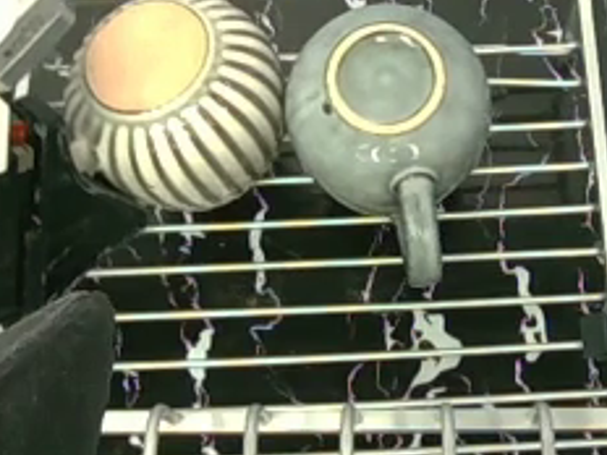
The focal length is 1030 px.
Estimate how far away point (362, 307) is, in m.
0.55
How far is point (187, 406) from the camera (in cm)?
53.7
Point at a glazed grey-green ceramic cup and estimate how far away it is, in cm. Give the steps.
Location: (385, 92)
Opposite edges: (333, 197), (480, 63)
Apparent size = √((480 − 333)² + (197 − 63)²) = 199 px
Real size ≈ 8.9 cm
Depth = focal length × real size ÷ apparent size = 1030 × 8.9 ÷ 199 = 46.1 cm
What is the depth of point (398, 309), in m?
0.55
